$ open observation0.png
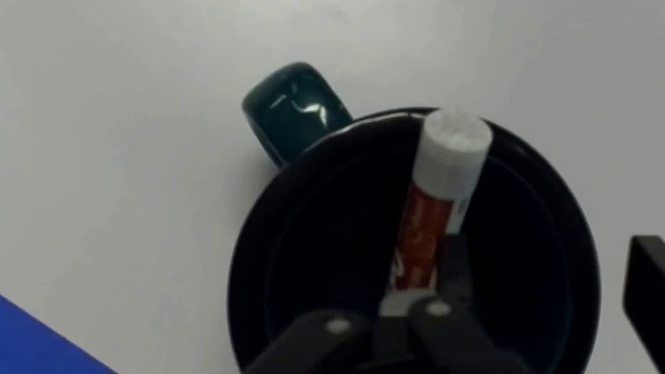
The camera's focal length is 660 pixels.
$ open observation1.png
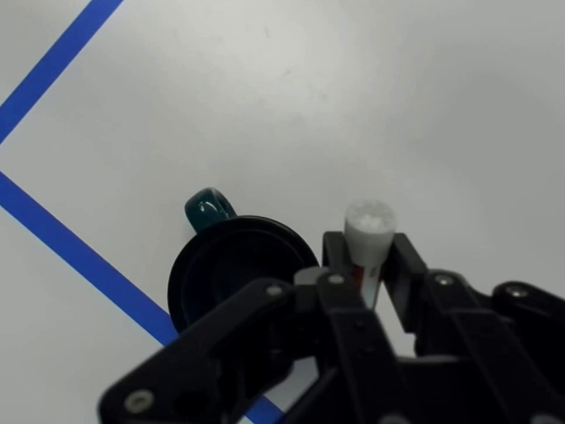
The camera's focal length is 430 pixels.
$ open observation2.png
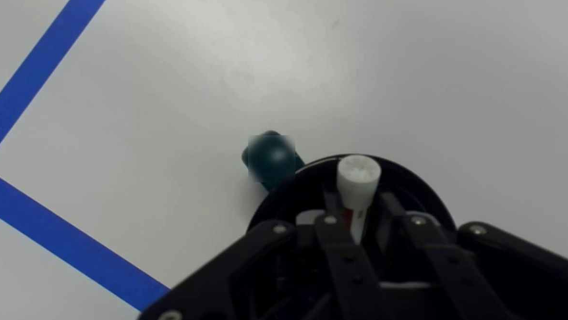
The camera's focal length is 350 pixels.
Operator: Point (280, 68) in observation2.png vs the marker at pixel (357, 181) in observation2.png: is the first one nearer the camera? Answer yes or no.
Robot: No.
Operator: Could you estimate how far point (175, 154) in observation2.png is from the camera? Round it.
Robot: About 26 cm.
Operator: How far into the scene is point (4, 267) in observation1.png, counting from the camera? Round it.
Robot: That's 39 cm.
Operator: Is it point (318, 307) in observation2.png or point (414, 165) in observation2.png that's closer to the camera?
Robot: Point (318, 307) in observation2.png sits closer.
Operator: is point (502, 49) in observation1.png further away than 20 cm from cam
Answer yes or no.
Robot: Yes.
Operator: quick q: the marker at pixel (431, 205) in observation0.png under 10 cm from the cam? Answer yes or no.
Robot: No.
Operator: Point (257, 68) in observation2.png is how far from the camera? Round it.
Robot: Point (257, 68) in observation2.png sits about 27 cm away.
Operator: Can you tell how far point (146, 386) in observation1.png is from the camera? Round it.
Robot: I'd say 9 cm.
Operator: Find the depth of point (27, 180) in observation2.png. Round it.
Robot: I'd say 26 cm.
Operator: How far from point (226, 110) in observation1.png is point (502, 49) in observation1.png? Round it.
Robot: It's about 25 cm.
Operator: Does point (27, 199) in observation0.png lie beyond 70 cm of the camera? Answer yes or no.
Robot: No.
